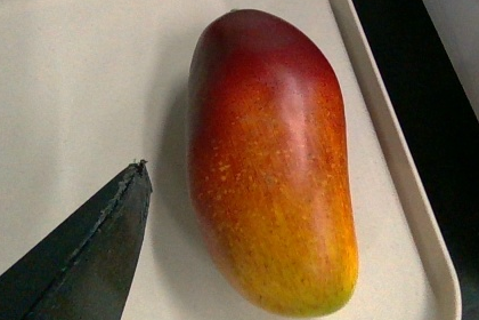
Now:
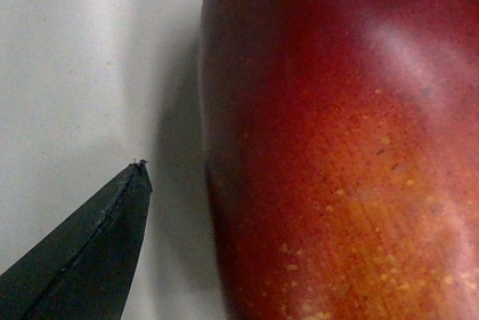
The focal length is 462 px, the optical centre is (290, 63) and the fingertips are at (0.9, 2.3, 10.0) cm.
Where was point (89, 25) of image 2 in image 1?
[129, 77]
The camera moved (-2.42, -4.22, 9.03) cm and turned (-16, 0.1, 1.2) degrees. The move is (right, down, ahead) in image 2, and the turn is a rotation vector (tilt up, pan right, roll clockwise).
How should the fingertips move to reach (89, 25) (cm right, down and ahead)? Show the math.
Same point in image 1: (129, 77)
Lens distortion: small
With the camera's turn undone = (129, 77) rotated by (16, -0.1, -1.2) degrees = (122, -51)
Parallax in y = -51 − 25 = -76 px
Pixels from centre = -51 − 63 = -114 px
Depth = (focal length × move down − pixels from centre × move ahead) ÷ parallax = (462 × (-4.22) − (-114) × 9.03) ÷ (-76) = (-1949.64 − (-1029.42)) ÷ (-76) = -920.22 ÷ (-76) = 12.1 cm
Right of the camera = (x − centre x) × depth ÷ focal length = (89 − 290) × 12.1 ÷ 462 = -5.3 cm
Down from the camera = (y − centre y) × depth ÷ focal length = (25 − 63) × 12.1 ÷ 462 = -1.0 cm
From the fingertips = (right, down, depth) − fingertips = (-5.3, -1.0, 12.1) − (0.9, 2.3, 10.0) = (-6.2, -3.3, 2.1) cm
If I closed now, would that point be between the fingertips? no
